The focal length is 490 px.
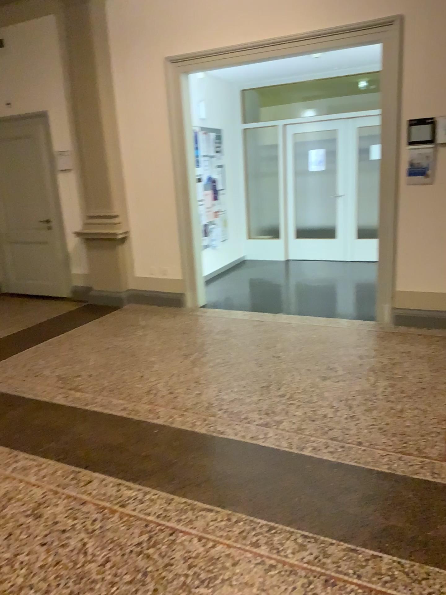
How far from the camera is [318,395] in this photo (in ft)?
10.8

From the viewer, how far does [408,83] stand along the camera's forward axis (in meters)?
4.07

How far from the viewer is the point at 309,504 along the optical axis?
2.22 m

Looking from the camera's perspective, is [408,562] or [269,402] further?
[269,402]

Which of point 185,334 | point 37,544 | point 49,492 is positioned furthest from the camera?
point 185,334

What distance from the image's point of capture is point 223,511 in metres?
2.21

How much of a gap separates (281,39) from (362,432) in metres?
3.34

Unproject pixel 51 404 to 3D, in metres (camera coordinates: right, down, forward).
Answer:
(-1.16, 0.77, 3.37)

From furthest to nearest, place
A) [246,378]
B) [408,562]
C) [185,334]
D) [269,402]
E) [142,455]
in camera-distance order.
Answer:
[185,334] > [246,378] > [269,402] > [142,455] > [408,562]

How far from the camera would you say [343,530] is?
6.75 ft

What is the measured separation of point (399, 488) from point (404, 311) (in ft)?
8.05

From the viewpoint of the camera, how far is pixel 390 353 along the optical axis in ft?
12.8

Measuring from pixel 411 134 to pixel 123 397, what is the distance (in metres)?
3.17

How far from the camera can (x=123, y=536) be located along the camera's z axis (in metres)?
2.10

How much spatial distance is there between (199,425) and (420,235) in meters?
2.67

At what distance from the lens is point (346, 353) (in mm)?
3965

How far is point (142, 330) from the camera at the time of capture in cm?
483

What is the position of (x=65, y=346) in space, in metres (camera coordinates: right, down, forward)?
(-1.43, 0.50, 4.50)

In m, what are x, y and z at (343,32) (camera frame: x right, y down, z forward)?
(1.03, -2.18, 4.18)

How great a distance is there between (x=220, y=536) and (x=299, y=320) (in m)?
2.98

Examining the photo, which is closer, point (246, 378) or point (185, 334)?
point (246, 378)

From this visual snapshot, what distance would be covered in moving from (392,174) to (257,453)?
2832 mm
